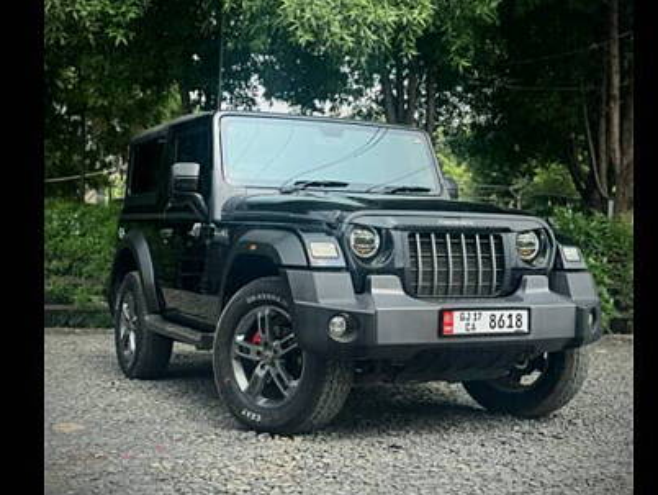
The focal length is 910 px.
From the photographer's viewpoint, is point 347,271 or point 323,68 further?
point 323,68

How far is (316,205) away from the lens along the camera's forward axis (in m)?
4.90

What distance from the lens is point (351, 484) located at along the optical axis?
4040 millimetres

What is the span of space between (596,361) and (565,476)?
406cm

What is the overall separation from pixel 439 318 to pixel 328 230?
0.73m

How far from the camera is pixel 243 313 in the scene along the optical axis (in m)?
4.91

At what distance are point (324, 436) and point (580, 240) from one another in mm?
5271

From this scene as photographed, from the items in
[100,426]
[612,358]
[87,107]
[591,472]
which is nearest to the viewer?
[591,472]

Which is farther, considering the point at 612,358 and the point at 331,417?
the point at 612,358

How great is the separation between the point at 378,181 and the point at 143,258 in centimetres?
191

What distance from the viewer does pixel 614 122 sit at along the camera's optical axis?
1192 centimetres

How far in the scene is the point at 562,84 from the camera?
13.3m

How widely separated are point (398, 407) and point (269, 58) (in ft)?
15.6

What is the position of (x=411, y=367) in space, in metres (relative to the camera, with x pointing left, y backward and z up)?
(-0.42, -4.69, -0.62)

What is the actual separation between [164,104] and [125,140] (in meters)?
3.78

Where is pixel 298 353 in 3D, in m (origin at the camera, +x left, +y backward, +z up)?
(0.16, -4.85, -0.56)

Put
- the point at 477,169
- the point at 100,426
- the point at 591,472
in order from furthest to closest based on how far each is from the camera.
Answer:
the point at 477,169, the point at 100,426, the point at 591,472

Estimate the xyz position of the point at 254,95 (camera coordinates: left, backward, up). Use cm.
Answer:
(85, -1044, 174)

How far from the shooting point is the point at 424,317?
4.47m

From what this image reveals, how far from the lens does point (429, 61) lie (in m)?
9.63

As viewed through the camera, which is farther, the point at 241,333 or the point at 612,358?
the point at 612,358

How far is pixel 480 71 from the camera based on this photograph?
12.6 metres

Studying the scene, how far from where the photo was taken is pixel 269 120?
5.85 meters
